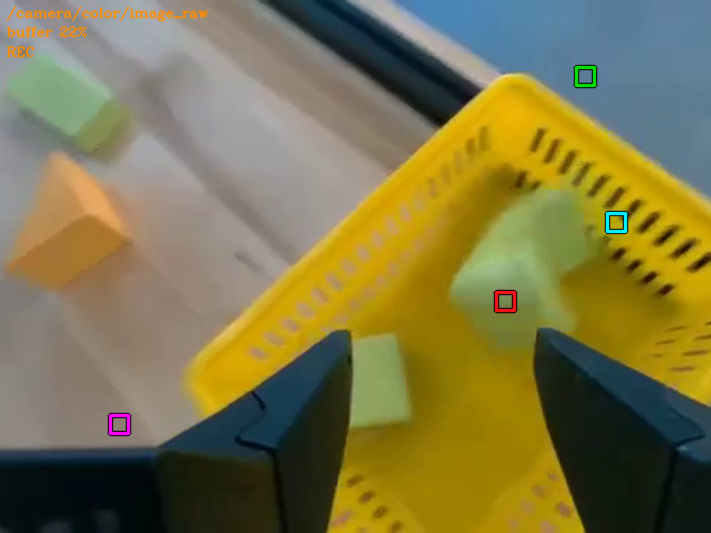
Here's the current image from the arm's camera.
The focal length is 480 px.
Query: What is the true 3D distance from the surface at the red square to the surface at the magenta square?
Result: They're about 16.9 centimeters apart.
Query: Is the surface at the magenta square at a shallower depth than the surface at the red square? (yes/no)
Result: no
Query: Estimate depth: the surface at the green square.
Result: Roughly 100.1 centimeters from the viewpoint.
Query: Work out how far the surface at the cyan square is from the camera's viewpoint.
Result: Approximately 17.1 centimeters.
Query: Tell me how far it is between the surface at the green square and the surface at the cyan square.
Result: They're about 100.5 centimeters apart.
